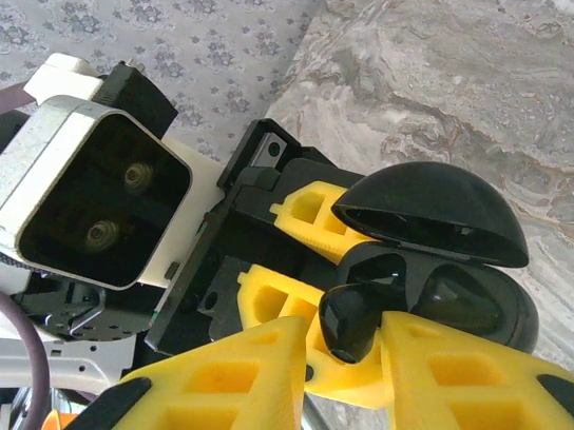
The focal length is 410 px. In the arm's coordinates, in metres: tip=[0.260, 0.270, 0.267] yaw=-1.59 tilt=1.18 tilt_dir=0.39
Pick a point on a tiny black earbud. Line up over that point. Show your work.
Tiny black earbud: pixel (347, 319)
Going straight down, the gripper lands at: (344, 333)
Error right in the image ≈ 0.007 m
Error up in the image ≈ 0.001 m
Image right, in the arm's axes = (cos(yaw), sin(yaw)) = (cos(-1.59), sin(-1.59)) = (-0.019, -1.000)
Image up, in the arm's axes = (-sin(yaw), cos(yaw)) = (1.000, -0.019)
Move = error right × image right + error up × image up = 0.007 × (-0.019, -1.000) + 0.001 × (1.000, -0.019) = (0.001, -0.007) m
Goal = tip + move = (0.260, 0.270) + (0.001, -0.007) = (0.261, 0.263) m
Length of the move = √(0.001² + (-0.007)²) = 0.007 m
Lined up before the move (within 0.02 m)? 0.007 < 0.02, so yes
